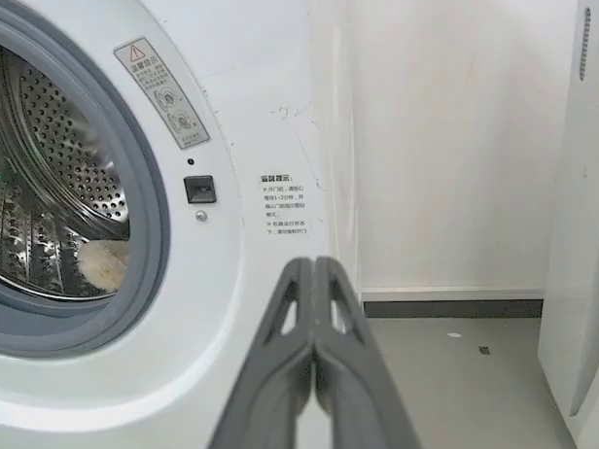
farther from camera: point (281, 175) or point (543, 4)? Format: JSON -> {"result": "point (543, 4)"}
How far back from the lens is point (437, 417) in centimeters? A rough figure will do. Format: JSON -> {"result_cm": 75}
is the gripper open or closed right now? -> closed, the tips are together
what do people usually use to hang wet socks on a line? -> clothes pegs
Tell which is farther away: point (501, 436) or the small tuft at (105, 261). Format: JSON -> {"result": "point (501, 436)"}
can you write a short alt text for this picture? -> a robot gripper in front of a white front-loading washing machine with its drum showing.
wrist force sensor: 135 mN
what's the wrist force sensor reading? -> the wrist force sensor reads 135 mN.
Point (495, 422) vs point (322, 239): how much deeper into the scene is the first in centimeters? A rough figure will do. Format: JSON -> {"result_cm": 37}
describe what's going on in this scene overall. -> a white front-loading machine fills the left side, with a metal drum visible through its round opening and something pale and fuzzy inside. to the right there's a plain white wall, a grey floor with a couple of tiny scraps on it, and a white panel at the edge. a grey gripper points into the view from the bottom.
